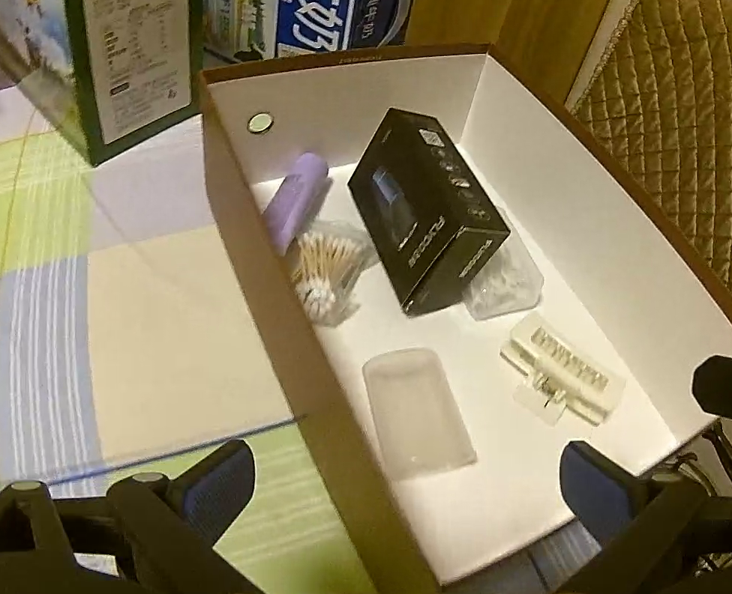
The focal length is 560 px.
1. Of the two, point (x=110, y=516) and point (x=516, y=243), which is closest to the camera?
Point (x=110, y=516)
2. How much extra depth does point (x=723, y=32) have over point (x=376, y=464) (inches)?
About 13.4 inches
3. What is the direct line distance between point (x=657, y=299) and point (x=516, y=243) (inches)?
About 4.6 inches
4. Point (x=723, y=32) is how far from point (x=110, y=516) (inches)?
About 30.3 inches
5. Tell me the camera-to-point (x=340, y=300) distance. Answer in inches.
About 14.8 inches
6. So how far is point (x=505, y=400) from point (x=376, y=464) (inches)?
About 7.2 inches
